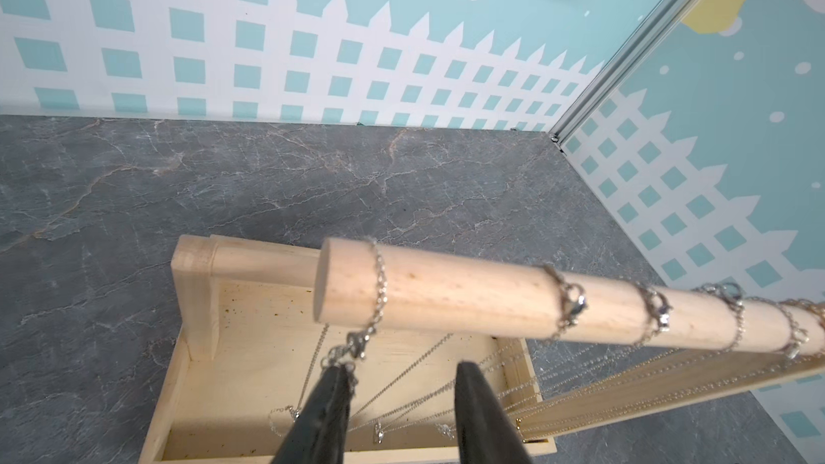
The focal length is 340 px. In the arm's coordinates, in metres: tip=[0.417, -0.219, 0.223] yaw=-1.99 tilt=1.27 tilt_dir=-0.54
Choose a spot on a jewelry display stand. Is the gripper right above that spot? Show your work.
Jewelry display stand: at (490, 306)
Where the gripper would land: (395, 386)
Offset right in the image ≈ 0.011 m
Offset up in the image ≈ 0.008 m
Image right, in the arm's axes = (cos(yaw), sin(yaw)) = (cos(-1.99), sin(-1.99)) = (-0.407, -0.913)
Image up, in the arm's axes = (-sin(yaw), cos(yaw)) = (0.913, -0.407)
Move = offset right * image right + offset up * image up = 0.011 * (-0.407, -0.913) + 0.008 * (0.913, -0.407) = (0.003, -0.013) m
New position = tip + move = (0.417, -0.219) + (0.003, -0.013) = (0.420, -0.232) m
Length of the move = sqrt(0.003^2 + (-0.013)^2) = 0.013 m
Lined up (within 0.02 m)? 0.013 < 0.02, so yes
